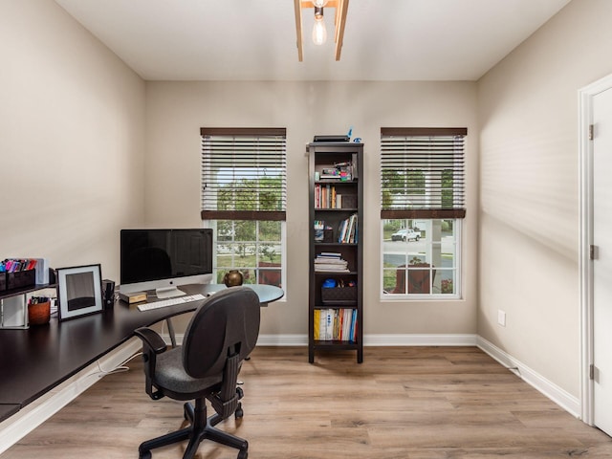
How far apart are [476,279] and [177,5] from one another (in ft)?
11.6

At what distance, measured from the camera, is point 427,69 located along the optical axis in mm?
2916

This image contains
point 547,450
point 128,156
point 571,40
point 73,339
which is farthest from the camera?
point 128,156

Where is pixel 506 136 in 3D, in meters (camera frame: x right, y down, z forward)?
(1.79, -0.83, 2.72)

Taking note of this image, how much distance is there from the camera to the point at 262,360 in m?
2.84

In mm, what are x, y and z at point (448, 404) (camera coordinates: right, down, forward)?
(1015, 1247, 2182)

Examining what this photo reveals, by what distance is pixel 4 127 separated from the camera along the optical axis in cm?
172

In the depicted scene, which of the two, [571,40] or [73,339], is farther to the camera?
[571,40]

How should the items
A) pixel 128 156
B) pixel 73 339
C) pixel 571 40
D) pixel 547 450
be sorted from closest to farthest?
pixel 73 339 < pixel 547 450 < pixel 571 40 < pixel 128 156

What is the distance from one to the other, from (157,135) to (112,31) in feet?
3.20

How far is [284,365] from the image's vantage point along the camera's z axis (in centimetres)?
274

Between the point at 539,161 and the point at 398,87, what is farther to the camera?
the point at 398,87

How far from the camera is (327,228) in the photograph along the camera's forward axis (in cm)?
294

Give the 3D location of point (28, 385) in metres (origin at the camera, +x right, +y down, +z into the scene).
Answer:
(-0.97, 0.55, 1.07)

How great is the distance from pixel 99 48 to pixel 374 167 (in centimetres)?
262

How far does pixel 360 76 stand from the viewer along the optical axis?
3.03m

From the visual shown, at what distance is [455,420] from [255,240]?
7.45 feet

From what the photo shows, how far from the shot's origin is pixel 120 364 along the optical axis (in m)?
2.70

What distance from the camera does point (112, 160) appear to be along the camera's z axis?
2672 millimetres

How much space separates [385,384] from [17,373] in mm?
2257

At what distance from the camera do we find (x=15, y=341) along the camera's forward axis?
1.44m

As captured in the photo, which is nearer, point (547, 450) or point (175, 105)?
point (547, 450)

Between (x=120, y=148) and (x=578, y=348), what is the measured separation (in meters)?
3.91
